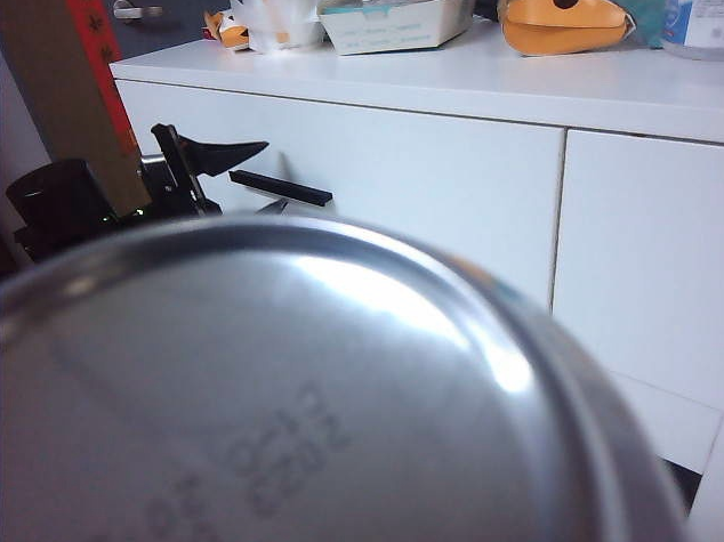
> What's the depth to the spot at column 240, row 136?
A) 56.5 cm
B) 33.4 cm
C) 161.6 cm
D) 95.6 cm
A
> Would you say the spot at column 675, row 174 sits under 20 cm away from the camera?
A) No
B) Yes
A
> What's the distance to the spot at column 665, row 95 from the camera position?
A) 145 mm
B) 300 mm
B
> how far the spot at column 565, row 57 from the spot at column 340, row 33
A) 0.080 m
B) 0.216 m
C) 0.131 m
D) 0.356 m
B
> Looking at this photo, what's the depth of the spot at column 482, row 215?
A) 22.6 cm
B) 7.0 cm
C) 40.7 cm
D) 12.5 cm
C
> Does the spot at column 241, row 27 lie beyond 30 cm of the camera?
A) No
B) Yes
B
